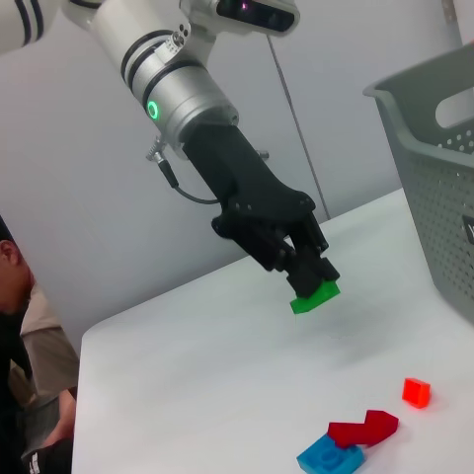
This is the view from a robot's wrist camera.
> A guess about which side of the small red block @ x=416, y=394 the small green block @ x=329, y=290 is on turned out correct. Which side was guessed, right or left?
left
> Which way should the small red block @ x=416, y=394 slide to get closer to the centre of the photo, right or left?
left
